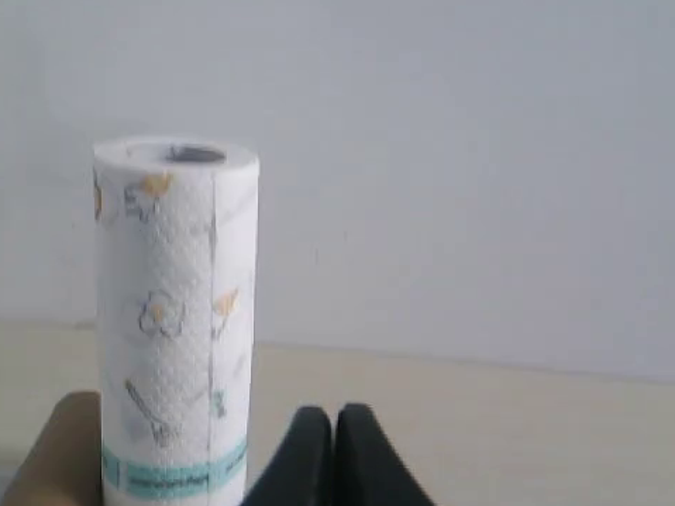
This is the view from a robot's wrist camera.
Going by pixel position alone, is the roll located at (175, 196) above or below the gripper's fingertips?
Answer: above
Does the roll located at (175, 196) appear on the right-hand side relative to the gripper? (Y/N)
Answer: N
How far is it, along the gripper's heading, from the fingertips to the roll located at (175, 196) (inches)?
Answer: 7.8
